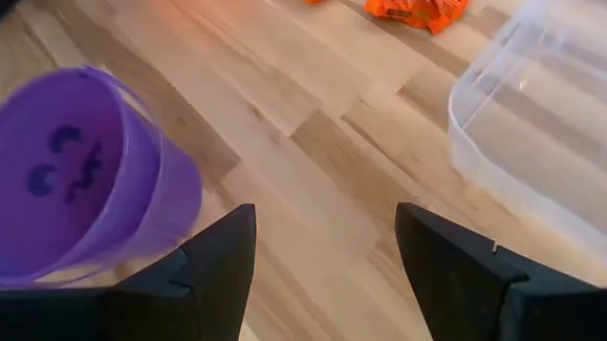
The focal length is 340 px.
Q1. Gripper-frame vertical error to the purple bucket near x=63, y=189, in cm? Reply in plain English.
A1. The up/down move of the end effector in its own frame that lines it up with the purple bucket near x=63, y=189 is 7.6cm down.

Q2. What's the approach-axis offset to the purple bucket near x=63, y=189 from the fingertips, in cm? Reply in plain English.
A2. Along the gripper's pointing direction, the purple bucket near x=63, y=189 lies ahead of the fingertips by 18.0cm.

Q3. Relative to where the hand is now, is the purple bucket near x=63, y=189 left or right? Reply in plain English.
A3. To bring the tool in line with the purple bucket near x=63, y=189, nudge it left.

